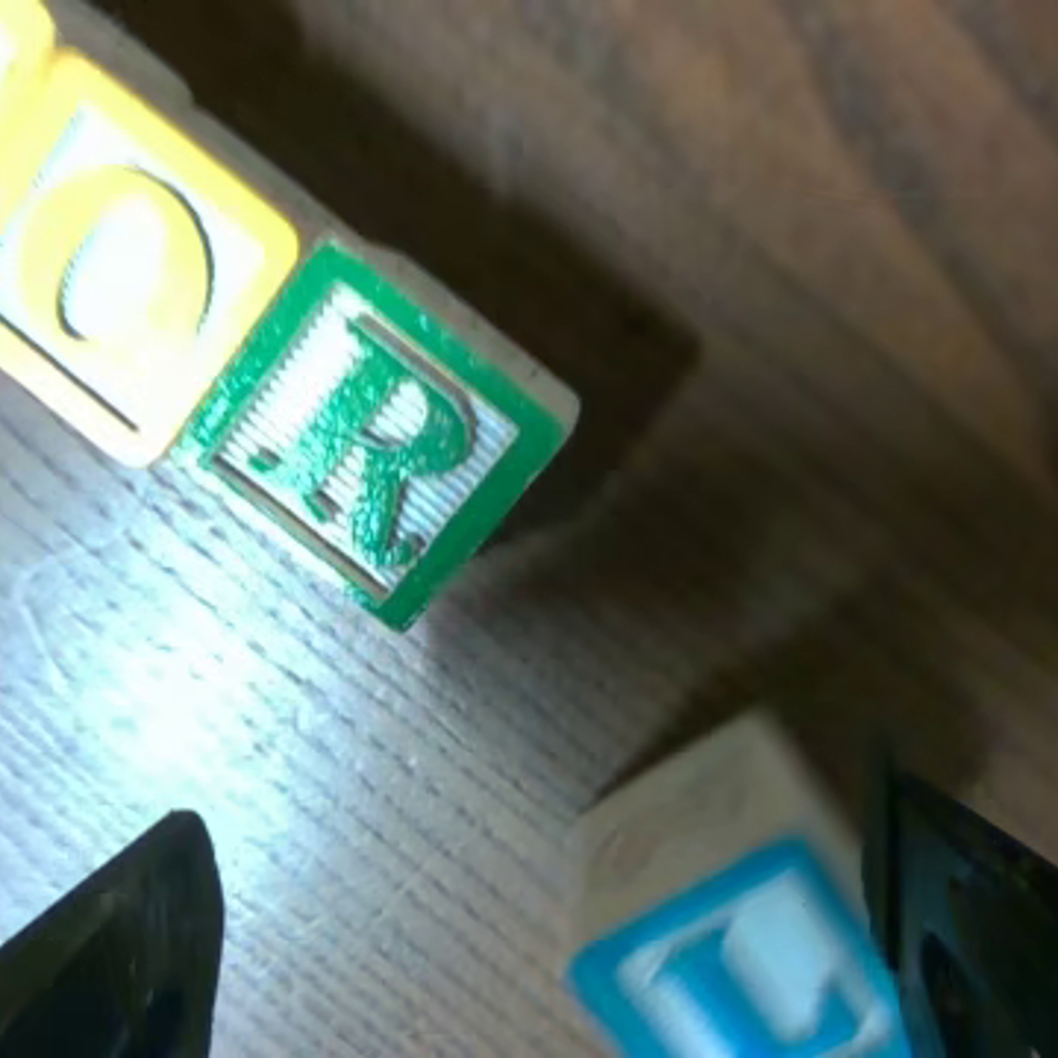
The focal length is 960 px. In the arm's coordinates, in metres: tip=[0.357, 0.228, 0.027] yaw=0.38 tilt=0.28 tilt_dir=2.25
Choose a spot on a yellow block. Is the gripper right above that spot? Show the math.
Yellow block: at (116, 254)
Going straight down, the gripper lands at: (535, 741)
Offset right in the picture ~ -0.039 m
Offset up in the picture ~ 0.060 m
Picture right, in the arm's axes = (cos(yaw), sin(yaw)) = (cos(0.38), sin(0.38)) = (0.929, 0.371)
Picture up, in the arm's axes = (-sin(yaw), cos(yaw)) = (-0.371, 0.929)
Move = offset right * picture right + offset up * picture up = -0.039 * (0.929, 0.371) + 0.060 * (-0.371, 0.929) = (-0.058, 0.041) m
New position = tip + move = (0.357, 0.228) + (-0.058, 0.041) = (0.299, 0.269) m
Length of the move = sqrt((-0.058)**2 + 0.041**2) = 0.071 m
Lined up (within 0.02 m)? 0.071 >= 0.02, so no
